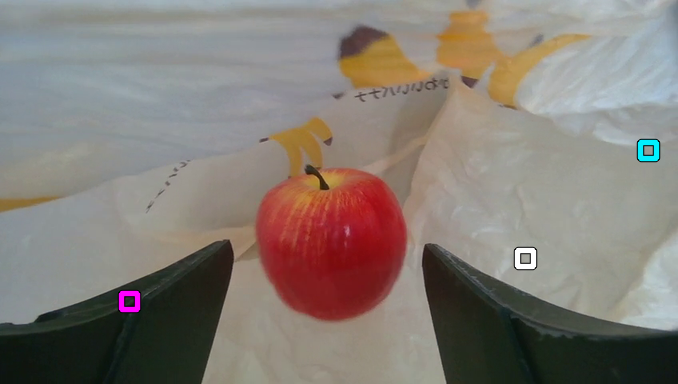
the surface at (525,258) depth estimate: 291 mm
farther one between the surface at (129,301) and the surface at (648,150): the surface at (648,150)
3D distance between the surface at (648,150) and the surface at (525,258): 138 mm
